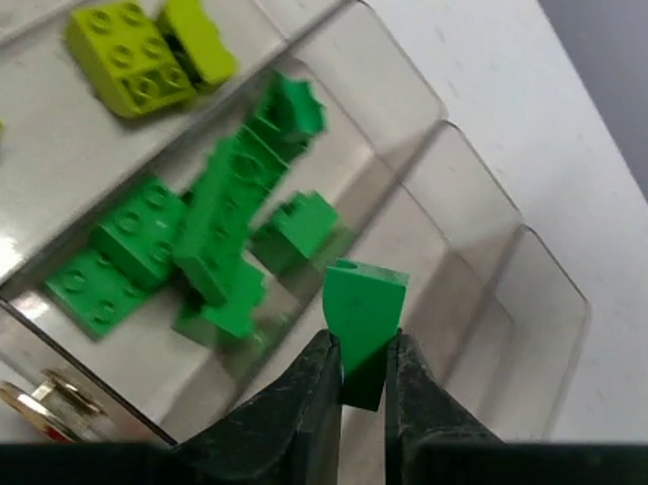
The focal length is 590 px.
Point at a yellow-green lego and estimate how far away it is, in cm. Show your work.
Pixel: (116, 44)
Edges: (90, 81), (160, 37)
Size in pixels = sqrt((160 - 90)^2 + (81 - 37)^2) = 83 px
Actual size ≈ 3.6 cm
Depth = focal length * actual size / size in pixels = 590 * 3.6 / 83 = 25.6 cm
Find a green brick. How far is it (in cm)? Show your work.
Pixel: (136, 235)
Edges: (118, 266), (182, 202)
Size in pixels = sqrt((182 - 118)^2 + (266 - 202)^2) = 91 px
Actual size ≈ 3.5 cm
Depth = focal length * actual size / size in pixels = 590 * 3.5 / 91 = 22.7 cm
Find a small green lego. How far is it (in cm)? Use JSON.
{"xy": [363, 295], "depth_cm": 13.6}
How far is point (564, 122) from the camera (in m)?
0.532
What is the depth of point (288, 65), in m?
0.334
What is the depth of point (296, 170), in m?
0.326
